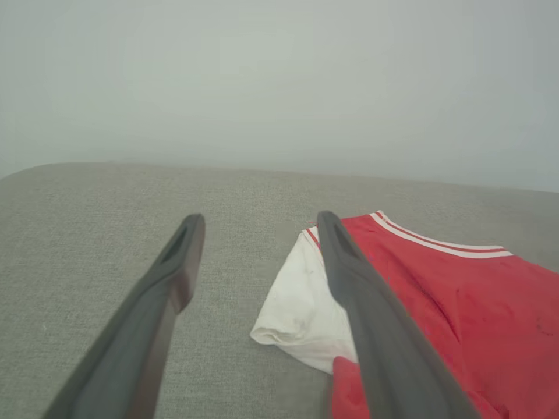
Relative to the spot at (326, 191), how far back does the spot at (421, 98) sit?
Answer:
137 mm
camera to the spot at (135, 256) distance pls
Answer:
278 mm
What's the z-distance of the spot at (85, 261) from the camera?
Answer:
270 mm
